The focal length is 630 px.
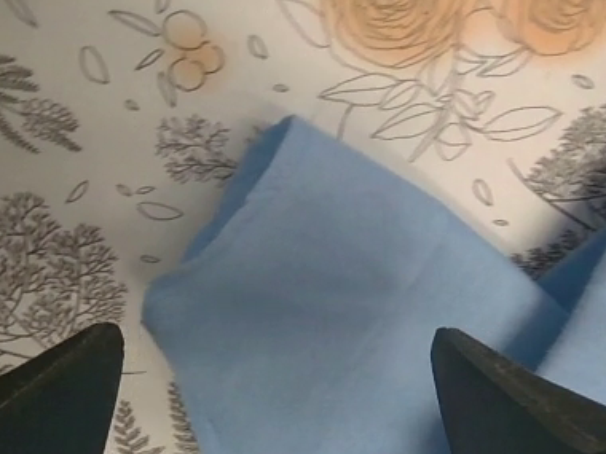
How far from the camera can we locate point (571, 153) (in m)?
0.173

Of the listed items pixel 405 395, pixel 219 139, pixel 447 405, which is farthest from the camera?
pixel 405 395

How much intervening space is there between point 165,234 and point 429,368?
0.277 feet

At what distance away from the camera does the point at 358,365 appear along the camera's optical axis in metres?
0.178

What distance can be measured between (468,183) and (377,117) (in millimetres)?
32

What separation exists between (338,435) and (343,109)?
94 mm

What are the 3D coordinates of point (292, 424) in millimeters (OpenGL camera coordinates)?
(-3, -58, -181)

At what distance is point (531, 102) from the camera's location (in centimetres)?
16.5

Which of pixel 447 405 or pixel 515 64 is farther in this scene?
pixel 515 64

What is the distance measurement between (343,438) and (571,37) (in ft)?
0.411

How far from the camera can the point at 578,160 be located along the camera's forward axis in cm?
17.4

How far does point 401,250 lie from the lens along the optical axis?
169 mm

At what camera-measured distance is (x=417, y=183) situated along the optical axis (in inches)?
6.66

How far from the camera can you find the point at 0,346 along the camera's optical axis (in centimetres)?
17.0

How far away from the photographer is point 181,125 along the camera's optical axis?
0.154 m

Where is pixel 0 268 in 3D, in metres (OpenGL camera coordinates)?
(-0.080, -0.011, -0.161)

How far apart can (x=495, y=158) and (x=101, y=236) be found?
0.106m

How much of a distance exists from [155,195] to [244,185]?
2.3 centimetres

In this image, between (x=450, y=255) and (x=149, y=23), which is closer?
(x=149, y=23)

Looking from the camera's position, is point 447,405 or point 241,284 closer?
point 447,405

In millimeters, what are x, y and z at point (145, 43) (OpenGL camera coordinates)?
(-36, 42, -146)

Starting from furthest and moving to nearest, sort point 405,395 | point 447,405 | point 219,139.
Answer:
1. point 405,395
2. point 219,139
3. point 447,405

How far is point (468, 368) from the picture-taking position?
0.399 ft
